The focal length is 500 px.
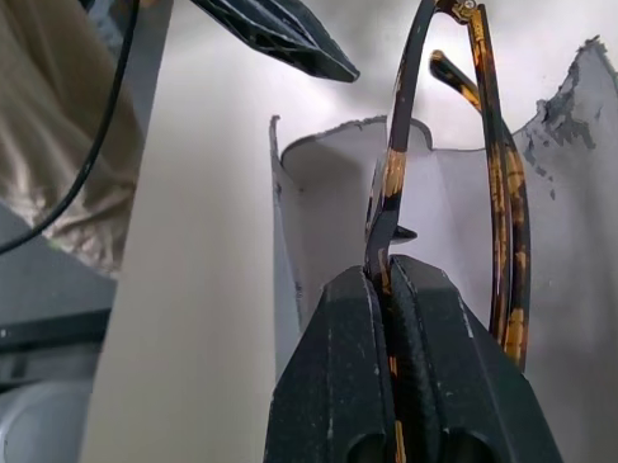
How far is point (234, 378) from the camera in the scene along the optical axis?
17.1 cm

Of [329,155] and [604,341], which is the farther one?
[329,155]

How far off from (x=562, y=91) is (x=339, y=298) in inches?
6.15

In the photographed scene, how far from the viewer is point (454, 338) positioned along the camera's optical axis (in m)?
0.066

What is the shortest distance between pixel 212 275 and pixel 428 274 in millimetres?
129

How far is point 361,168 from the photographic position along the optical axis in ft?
0.624

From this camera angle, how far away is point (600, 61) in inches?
7.26

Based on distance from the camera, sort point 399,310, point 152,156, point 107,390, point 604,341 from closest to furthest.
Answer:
point 399,310
point 604,341
point 107,390
point 152,156

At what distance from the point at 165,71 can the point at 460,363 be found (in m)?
0.257

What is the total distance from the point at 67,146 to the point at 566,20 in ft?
2.556

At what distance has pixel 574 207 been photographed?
0.537 feet

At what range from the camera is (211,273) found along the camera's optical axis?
0.197 metres

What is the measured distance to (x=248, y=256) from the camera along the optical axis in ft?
0.642

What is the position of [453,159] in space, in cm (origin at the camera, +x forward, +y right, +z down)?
(18.9, 5.5, -2.7)

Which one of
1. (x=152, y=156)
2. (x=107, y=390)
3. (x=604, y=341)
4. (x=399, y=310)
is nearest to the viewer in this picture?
(x=399, y=310)

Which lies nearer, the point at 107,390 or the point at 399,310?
the point at 399,310

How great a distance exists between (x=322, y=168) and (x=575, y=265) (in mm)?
95

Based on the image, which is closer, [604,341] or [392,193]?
[392,193]

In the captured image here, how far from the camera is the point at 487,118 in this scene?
0.352 feet

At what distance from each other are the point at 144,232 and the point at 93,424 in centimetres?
8.0

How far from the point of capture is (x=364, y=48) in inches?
9.35

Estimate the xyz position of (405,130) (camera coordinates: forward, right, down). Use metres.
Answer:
(0.100, 0.019, -0.020)

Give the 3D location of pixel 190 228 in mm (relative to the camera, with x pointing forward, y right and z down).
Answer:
(212, -49, -1)
